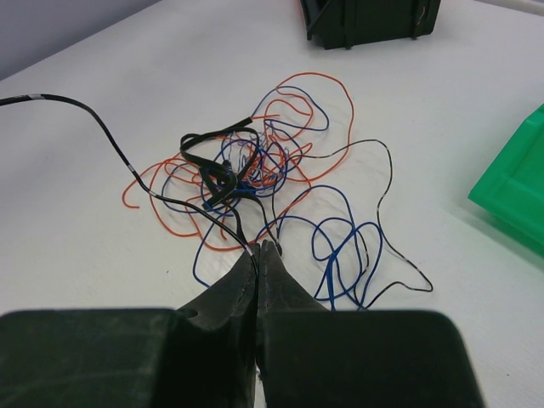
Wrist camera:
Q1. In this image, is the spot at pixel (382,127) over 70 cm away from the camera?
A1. nope

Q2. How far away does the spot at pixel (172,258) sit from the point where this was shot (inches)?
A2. The camera is 11.8 in from the spot at pixel (172,258).

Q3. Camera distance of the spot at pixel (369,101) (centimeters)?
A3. 38.6 cm from the camera.

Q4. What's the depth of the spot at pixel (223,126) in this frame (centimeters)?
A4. The depth is 39.6 cm.

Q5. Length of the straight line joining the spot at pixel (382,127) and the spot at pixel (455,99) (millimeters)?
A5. Straight line: 90 mm.

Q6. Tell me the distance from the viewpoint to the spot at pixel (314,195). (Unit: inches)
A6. It's roughly 12.5 in from the lens.

